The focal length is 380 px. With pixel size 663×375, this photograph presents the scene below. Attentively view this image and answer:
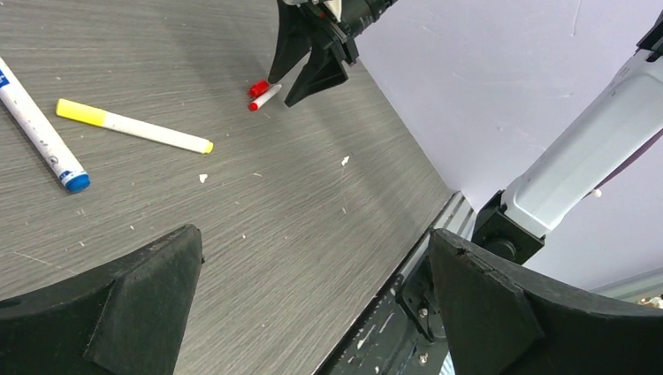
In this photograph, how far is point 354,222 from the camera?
1.523ft

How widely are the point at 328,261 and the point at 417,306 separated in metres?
0.135

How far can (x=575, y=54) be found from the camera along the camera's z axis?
2.064 feet

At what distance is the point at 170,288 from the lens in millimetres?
115

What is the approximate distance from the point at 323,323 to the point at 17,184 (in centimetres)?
25.5

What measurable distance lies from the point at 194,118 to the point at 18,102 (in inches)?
5.62

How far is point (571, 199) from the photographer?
15.60 inches

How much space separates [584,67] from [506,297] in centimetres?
69.1

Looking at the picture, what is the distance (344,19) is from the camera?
380mm

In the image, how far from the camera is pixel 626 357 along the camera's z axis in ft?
0.182

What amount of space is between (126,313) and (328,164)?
0.408 m

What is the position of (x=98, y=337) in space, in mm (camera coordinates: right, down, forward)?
(-49, 31, 78)

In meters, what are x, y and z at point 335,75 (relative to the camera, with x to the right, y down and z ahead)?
(0.004, -0.130, 0.444)

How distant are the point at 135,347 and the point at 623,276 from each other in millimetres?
823

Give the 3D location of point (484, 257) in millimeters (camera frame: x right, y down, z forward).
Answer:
(43, 20, 107)

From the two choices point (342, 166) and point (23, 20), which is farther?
point (342, 166)

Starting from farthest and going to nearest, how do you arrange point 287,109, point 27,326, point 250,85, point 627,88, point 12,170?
1. point 287,109
2. point 250,85
3. point 627,88
4. point 12,170
5. point 27,326

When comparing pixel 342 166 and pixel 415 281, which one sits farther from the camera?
pixel 342 166

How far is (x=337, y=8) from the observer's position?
367mm

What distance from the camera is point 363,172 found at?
0.546 metres

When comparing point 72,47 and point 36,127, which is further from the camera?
point 72,47

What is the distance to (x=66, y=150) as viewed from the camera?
0.806 ft

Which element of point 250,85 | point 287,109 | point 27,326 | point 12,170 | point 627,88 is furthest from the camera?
point 287,109
